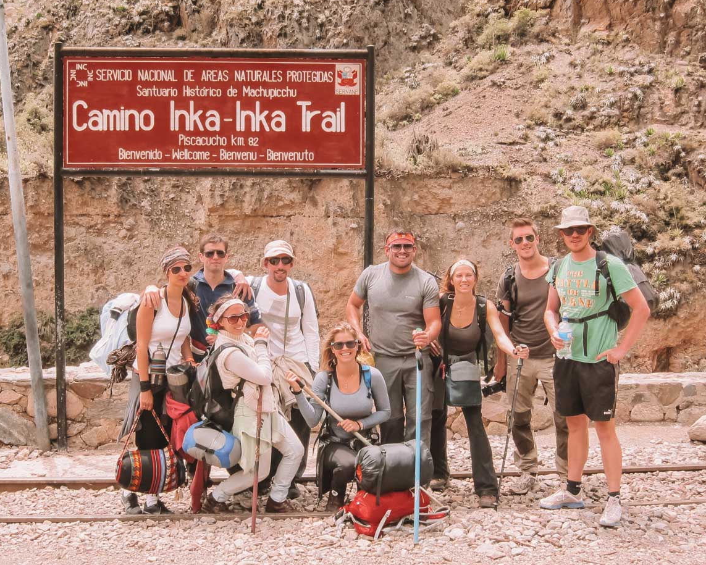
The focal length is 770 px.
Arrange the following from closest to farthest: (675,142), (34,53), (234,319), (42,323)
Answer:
(234,319) → (42,323) → (675,142) → (34,53)

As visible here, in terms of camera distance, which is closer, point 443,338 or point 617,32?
point 443,338

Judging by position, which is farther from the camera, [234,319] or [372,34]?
[372,34]

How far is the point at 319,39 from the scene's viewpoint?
23674mm

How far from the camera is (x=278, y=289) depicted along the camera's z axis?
18.8ft

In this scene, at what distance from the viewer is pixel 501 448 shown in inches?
293

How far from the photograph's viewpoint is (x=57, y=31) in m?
27.3

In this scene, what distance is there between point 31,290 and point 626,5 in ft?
65.4

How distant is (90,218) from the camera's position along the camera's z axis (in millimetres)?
14384

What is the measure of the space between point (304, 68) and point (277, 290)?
2.88 m

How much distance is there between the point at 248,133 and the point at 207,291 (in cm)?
254

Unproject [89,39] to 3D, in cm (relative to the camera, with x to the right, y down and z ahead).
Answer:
(-896, -827, 2618)

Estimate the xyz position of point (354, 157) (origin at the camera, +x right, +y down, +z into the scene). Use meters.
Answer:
(0.02, -1.25, 7.73)

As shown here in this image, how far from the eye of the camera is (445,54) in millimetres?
24168

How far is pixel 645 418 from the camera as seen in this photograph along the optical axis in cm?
826

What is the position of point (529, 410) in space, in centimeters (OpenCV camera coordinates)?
(140, 102, 621)

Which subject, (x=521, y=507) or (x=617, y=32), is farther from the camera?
(x=617, y=32)

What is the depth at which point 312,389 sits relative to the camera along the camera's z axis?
5.44 m

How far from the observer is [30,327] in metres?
7.66

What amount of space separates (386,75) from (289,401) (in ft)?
65.7

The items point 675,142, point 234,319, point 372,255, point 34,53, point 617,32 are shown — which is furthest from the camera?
point 34,53

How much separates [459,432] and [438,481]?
2036 mm

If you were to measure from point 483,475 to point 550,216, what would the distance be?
1007cm
